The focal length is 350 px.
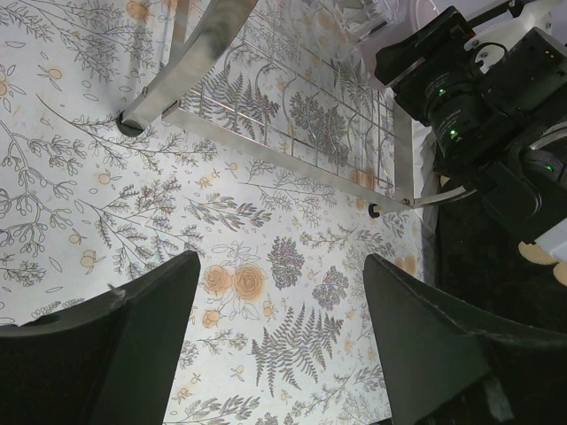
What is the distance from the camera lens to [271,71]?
1.429 feet

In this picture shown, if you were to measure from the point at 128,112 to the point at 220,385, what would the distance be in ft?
0.880

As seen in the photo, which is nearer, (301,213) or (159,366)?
(159,366)

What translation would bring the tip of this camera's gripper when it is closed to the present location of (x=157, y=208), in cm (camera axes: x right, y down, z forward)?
(-11.4, -2.7, 16.7)

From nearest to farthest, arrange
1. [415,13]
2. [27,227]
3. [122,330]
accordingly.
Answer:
[122,330]
[27,227]
[415,13]

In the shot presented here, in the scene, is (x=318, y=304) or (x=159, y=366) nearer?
(x=159, y=366)

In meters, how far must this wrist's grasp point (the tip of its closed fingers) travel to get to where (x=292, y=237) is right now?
0.280

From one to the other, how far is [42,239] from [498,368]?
0.963 ft

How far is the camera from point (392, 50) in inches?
15.69

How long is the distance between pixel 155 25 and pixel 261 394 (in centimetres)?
39.6

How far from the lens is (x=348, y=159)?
1.728ft

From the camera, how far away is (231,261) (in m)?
0.364

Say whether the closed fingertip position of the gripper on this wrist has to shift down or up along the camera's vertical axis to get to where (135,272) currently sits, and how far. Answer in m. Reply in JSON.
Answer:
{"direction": "down", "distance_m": 0.029}

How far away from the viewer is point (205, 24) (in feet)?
0.630

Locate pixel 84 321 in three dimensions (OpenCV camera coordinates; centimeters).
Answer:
(-4.4, 2.3, 7.4)

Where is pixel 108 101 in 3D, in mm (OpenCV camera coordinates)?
(-154, -101, 297)

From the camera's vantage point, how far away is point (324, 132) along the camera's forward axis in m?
0.493

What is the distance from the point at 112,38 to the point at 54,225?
0.174 metres

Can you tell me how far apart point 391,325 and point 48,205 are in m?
0.264

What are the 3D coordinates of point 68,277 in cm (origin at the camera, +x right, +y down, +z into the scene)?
(-16.7, 4.7, 26.2)

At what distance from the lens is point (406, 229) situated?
0.620m

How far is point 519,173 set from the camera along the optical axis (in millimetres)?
287

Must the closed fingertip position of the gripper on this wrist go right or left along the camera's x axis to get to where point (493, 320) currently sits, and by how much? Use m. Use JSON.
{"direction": "right", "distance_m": 0.051}

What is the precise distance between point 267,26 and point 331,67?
0.415ft

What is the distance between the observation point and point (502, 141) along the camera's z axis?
0.979 feet

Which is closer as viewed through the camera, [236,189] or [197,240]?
[197,240]

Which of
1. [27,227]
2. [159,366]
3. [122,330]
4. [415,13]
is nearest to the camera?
[122,330]
